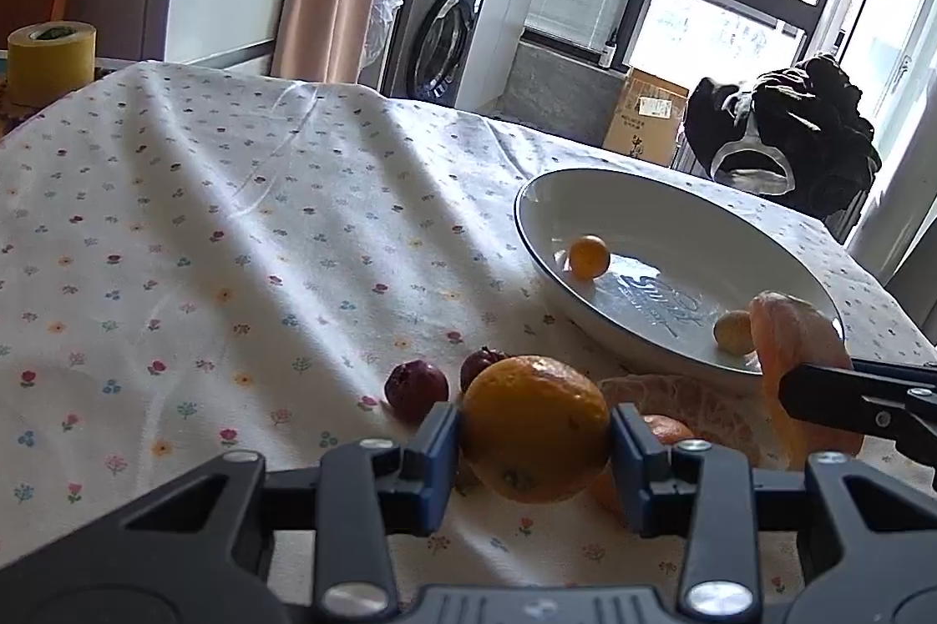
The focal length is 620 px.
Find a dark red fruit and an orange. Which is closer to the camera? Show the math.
Dark red fruit: pixel (417, 385), depth ≈ 22.9 cm
Orange: pixel (533, 420), depth ≈ 13.7 cm
Comparison: 13.7 < 22.9
Closer to the camera: orange
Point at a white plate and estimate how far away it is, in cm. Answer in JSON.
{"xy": [686, 261], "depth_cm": 40.7}
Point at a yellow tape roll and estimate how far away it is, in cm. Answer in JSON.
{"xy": [50, 58], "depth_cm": 33.9}
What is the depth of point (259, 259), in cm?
27.3
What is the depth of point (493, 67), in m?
2.551
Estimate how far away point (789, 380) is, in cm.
18.7
